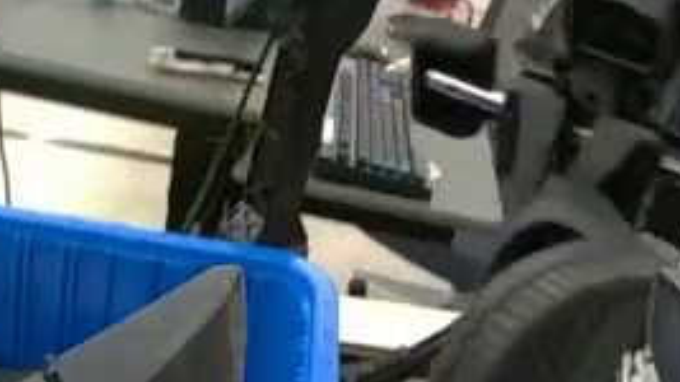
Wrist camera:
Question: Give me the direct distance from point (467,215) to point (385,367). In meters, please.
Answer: ~0.325 meters

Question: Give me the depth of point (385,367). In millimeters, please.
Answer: About 778 millimeters.

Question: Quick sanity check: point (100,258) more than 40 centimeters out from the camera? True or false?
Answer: true

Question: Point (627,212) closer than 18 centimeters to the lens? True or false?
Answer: false

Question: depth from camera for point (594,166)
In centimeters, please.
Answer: I'd estimate 34.4 centimeters.

